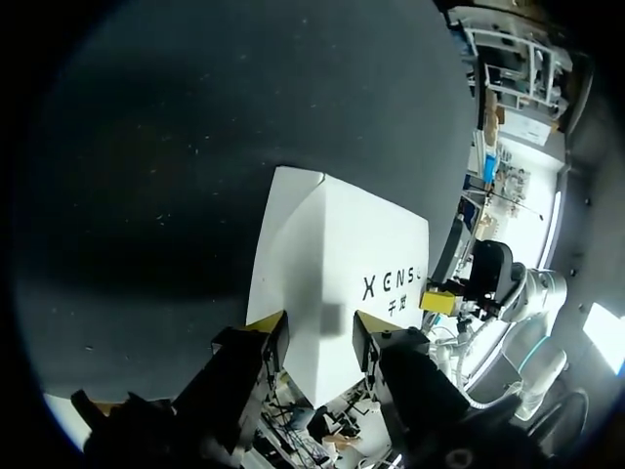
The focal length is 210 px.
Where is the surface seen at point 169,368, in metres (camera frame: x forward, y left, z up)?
(0.104, 0.119, -0.100)

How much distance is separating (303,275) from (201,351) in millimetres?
108

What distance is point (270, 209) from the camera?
123 mm

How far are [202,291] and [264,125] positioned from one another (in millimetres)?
108

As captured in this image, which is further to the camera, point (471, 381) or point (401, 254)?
point (471, 381)

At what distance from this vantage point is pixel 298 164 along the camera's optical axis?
130mm

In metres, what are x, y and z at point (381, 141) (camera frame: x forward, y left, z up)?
(0.179, -0.059, 0.099)

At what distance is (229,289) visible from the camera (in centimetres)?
12.7

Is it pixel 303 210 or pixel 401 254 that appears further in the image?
pixel 401 254

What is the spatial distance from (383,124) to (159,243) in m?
0.207

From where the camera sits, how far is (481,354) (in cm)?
270.5

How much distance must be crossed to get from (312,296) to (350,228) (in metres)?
0.043

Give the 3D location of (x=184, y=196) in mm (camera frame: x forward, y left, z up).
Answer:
(88, 71, 23)

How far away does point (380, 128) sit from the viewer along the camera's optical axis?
17.2 cm

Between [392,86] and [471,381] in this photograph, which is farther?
[471,381]

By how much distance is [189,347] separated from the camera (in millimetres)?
115

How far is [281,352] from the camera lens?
3.76 inches

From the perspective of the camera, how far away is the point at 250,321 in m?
0.140

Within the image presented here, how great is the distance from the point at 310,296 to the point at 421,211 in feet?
0.943

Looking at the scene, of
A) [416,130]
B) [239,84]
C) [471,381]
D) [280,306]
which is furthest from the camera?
[471,381]

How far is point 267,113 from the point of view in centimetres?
10.0

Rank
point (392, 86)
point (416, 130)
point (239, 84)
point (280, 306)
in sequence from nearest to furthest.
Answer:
point (239, 84)
point (280, 306)
point (392, 86)
point (416, 130)

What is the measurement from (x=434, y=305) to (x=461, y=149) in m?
0.444
